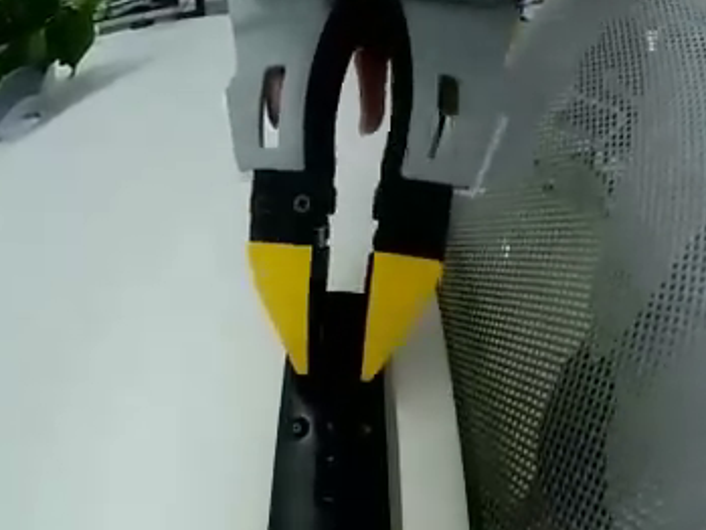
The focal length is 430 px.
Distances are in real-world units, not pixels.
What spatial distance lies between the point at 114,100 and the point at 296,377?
0.484 meters

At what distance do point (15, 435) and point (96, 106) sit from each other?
45.5 cm

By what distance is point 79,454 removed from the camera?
0.130m

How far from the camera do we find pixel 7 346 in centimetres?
16.3

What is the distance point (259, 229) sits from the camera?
0.438ft

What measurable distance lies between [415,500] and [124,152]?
0.344 metres

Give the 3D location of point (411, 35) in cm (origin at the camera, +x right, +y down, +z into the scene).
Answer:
(1.8, -7.1, 11.7)

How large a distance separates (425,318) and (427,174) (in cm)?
9.1

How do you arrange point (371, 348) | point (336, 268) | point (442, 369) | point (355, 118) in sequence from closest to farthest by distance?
point (371, 348) < point (442, 369) < point (336, 268) < point (355, 118)

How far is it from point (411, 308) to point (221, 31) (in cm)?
93.6

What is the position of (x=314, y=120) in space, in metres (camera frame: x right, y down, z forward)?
(-0.012, -0.046, 0.130)

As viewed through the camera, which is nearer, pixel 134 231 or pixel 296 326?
pixel 296 326

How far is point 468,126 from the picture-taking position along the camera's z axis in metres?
0.123

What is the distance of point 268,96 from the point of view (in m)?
0.128

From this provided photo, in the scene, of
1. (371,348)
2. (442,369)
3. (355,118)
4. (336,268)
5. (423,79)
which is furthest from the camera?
(355,118)

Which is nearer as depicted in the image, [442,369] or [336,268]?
[442,369]

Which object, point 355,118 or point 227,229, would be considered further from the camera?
point 355,118

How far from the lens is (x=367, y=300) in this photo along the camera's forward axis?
140 mm

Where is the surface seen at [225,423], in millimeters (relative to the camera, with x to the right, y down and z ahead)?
(-49, 60, 150)

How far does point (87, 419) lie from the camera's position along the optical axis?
142 mm

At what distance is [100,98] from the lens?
1.557ft

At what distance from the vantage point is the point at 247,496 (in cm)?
12.9

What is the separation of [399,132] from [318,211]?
36 millimetres
